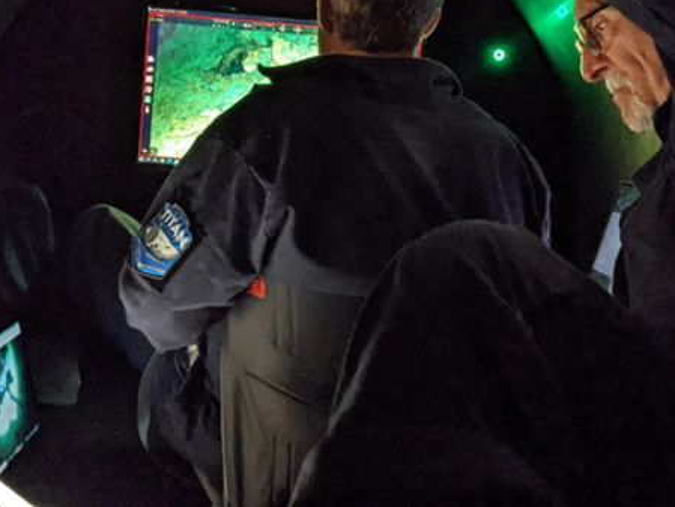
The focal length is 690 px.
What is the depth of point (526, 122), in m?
1.743
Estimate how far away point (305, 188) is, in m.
0.851
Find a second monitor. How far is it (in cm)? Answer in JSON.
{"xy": [206, 71], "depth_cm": 149.4}
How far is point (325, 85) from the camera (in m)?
0.881
